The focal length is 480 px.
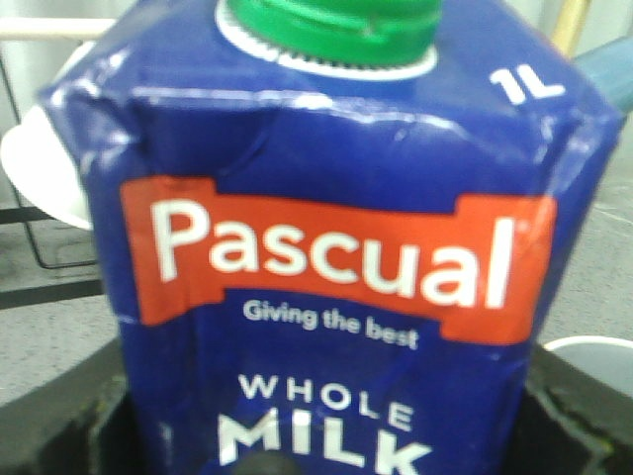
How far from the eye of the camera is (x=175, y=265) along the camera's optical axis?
2.41 inches

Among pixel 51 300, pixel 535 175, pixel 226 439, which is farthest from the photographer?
pixel 51 300

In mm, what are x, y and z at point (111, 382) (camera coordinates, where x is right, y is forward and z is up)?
(-31, 73, -25)

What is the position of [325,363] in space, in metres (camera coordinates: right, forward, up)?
(0.001, 0.067, -0.020)

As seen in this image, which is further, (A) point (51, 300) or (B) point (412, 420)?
(A) point (51, 300)

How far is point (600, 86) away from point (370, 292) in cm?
42.2

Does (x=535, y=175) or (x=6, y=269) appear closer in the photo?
(x=535, y=175)

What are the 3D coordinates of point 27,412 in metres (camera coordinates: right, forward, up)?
(-0.038, 0.063, -0.026)

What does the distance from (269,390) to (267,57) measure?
45 millimetres

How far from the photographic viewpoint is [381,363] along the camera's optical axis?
2.58 inches

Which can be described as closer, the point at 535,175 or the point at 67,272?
the point at 535,175

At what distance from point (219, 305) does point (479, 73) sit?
0.044 metres

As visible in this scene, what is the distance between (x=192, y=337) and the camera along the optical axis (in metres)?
0.066

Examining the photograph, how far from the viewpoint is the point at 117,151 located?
5.4 cm

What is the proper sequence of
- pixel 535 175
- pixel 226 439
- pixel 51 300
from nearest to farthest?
pixel 535 175 < pixel 226 439 < pixel 51 300

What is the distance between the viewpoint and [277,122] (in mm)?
53

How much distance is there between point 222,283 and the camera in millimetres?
63

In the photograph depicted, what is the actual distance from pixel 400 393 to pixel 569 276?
399mm

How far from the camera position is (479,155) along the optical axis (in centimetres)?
5.3

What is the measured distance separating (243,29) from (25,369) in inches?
11.46

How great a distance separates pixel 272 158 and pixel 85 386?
46mm

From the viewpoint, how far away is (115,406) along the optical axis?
0.070 m

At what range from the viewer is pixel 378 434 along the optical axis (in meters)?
0.071
